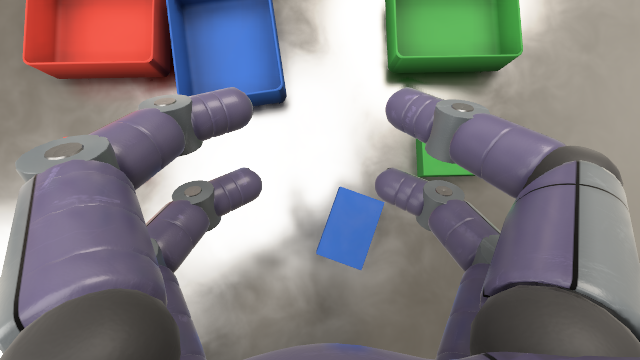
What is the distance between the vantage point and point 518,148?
0.086m

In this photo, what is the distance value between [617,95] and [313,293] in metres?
0.503

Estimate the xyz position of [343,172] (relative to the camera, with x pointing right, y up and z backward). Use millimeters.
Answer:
(32, 10, -383)

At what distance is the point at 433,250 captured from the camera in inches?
14.80

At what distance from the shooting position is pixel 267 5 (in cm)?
39.7

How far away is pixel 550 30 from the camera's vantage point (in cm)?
40.1

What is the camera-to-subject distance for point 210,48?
0.392 m

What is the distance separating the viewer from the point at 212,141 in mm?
385

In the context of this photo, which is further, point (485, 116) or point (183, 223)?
point (183, 223)

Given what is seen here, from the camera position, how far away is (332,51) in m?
0.396

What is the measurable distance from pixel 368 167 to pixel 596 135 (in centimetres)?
32.0

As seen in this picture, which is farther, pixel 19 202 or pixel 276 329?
pixel 276 329

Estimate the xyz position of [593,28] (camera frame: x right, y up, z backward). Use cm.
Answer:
(39.0, 21.6, -40.2)

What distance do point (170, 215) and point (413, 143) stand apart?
335 mm

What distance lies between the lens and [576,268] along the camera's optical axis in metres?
0.046

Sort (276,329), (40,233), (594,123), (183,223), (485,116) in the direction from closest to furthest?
(40,233)
(485,116)
(183,223)
(276,329)
(594,123)

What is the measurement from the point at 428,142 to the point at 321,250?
260 mm

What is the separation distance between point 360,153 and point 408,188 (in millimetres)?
246

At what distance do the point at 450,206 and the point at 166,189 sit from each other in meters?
0.366

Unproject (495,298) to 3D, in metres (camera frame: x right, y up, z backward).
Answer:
(0.031, -0.021, -0.049)

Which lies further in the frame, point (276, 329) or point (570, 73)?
point (570, 73)

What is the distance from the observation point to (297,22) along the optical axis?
15.70 inches

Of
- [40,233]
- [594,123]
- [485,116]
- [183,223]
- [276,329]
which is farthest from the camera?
[594,123]
